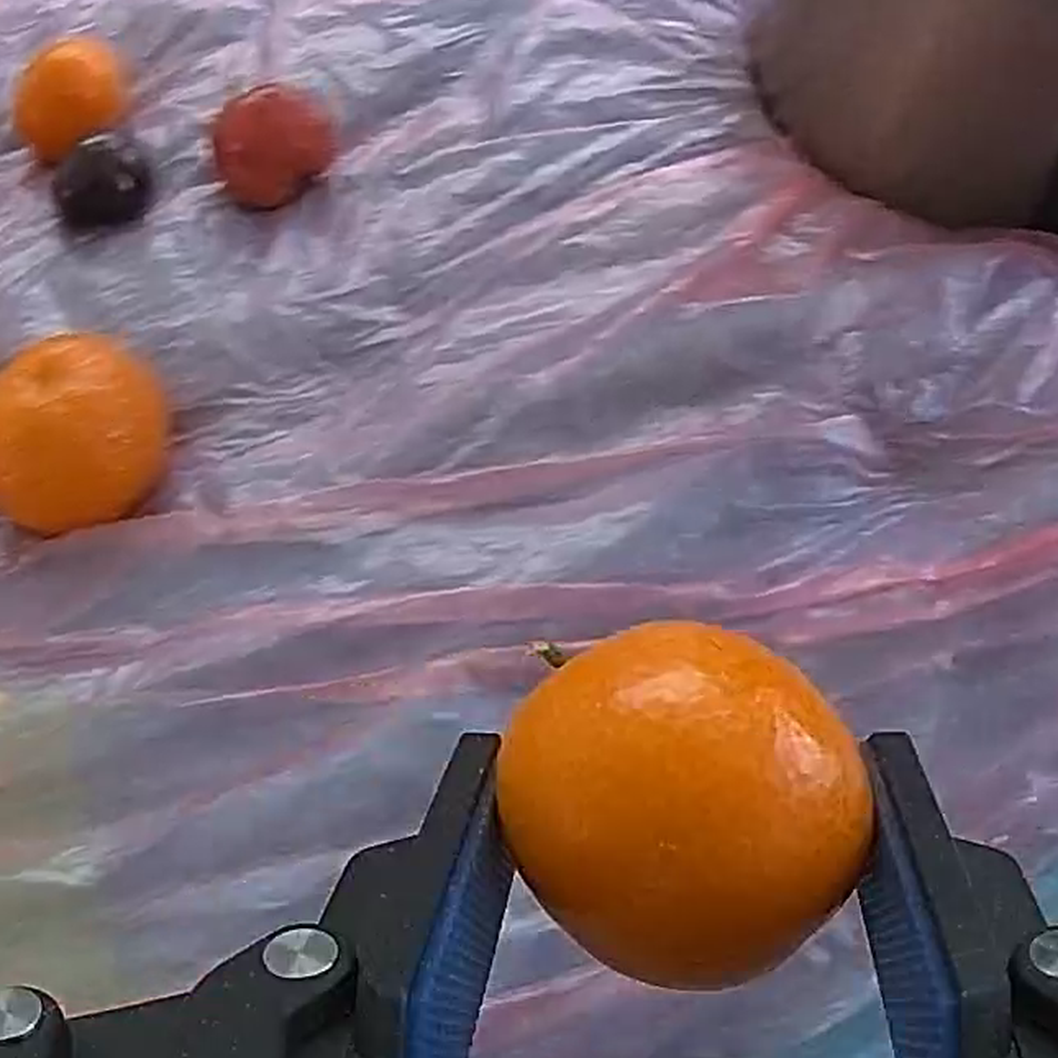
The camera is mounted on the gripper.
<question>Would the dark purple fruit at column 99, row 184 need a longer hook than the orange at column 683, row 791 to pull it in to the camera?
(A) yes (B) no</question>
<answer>A</answer>
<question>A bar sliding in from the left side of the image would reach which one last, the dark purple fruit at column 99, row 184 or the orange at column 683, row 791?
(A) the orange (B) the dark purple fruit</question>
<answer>A</answer>
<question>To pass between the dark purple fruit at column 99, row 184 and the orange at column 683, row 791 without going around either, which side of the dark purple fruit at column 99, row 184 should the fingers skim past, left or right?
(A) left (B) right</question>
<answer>B</answer>
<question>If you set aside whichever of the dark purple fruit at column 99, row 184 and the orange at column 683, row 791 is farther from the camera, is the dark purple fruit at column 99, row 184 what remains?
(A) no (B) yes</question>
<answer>A</answer>
